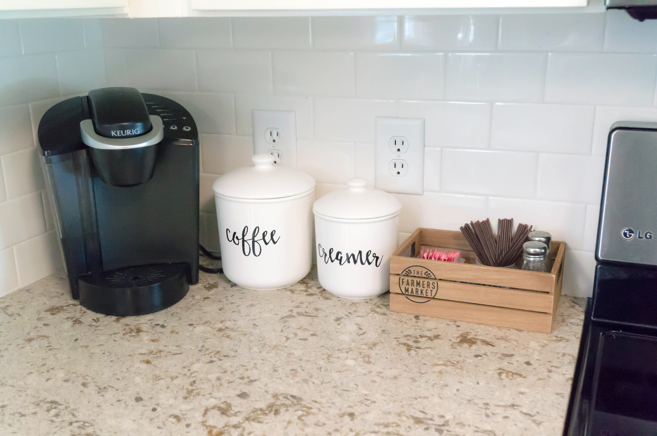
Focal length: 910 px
### The canister lid near <263, 180> length? [feet]
0.5 ft

### Teleop here, how wide is the white ceramic canister near <265, 224> so I can set the jaws? [feet]
0.4 ft

### What's the distance from my viewpoint to the white electrical outlet cover near <406, 156>? [feet]
4.5 ft

### Which object, the coffee maker drip tray near <134, 288> or the wooden crate near <473, 285>, has the longer longest side?
the wooden crate

### Give the true size of the black keurig coffee maker near <125, 198> along its longest axis. [feet]
1.1 ft

